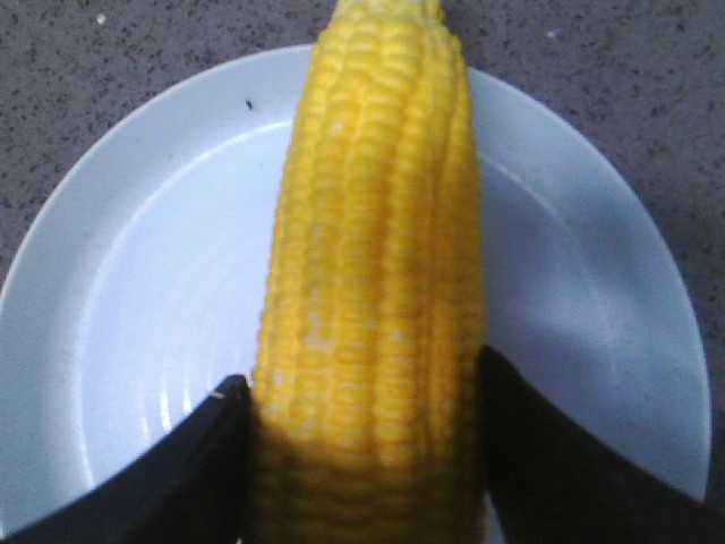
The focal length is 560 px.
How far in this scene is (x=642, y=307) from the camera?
14.2 cm

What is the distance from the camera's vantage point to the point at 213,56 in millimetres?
184

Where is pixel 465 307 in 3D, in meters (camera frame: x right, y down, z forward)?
(0.021, 0.010, 0.111)

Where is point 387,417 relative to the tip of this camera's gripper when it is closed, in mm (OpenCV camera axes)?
(2, -5, -21)

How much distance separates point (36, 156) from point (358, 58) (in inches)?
4.73

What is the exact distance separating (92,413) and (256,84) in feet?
0.347

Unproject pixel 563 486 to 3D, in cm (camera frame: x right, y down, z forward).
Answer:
(2.7, 3.0, 7.4)

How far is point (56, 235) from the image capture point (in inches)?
6.32

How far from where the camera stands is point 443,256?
0.109 meters

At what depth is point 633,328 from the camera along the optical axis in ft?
0.471

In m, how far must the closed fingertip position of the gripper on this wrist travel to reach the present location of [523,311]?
0.064

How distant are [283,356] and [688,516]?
2.55 inches

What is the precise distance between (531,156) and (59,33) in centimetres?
16.1

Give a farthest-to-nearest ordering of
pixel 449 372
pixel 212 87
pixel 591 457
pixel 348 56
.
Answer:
pixel 212 87
pixel 348 56
pixel 449 372
pixel 591 457

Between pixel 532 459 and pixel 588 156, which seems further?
pixel 588 156

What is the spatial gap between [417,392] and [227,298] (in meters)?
0.085

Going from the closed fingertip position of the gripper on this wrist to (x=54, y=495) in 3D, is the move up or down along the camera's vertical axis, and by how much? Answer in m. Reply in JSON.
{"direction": "down", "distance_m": 0.032}

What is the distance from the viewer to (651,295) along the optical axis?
14.1 cm

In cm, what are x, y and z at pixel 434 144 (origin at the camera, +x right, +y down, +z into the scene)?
(1.7, -2.6, 12.6)

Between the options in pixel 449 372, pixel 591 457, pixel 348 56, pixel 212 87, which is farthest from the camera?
pixel 212 87

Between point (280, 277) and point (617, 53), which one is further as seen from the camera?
point (617, 53)

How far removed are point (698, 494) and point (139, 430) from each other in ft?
0.482

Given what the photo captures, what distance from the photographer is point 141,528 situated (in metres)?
0.065

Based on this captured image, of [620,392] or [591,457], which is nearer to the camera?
[591,457]

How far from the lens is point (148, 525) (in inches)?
2.59

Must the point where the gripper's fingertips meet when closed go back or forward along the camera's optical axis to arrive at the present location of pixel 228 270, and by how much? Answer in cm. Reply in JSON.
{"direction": "forward", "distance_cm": 5.2}

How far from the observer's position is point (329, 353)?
9.9cm
